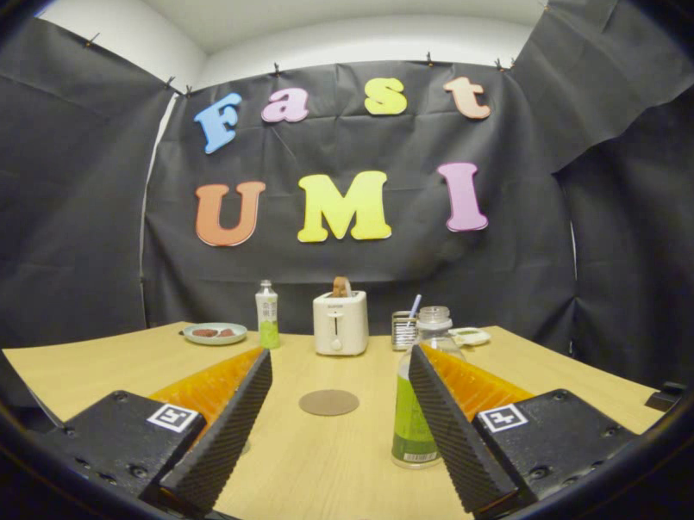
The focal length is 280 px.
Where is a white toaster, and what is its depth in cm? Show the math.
Pixel: (340, 323)
Edge pixels: (314, 324), (368, 322)
Size in pixels = sqrt((368 - 314)^2 + (324 - 322)^2) = 54 px
Physical size ≈ 13.1 cm
Depth = focal length * physical size / size in pixels = 280 * 13.1 / 54 = 67.9 cm
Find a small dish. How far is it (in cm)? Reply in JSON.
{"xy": [470, 337], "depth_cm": 65.2}
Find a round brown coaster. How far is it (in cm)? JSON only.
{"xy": [328, 402], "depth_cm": 37.4}
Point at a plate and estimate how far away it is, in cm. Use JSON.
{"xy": [215, 333], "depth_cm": 73.2}
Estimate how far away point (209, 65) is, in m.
1.50
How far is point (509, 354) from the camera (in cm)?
49.4
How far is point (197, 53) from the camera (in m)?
1.49
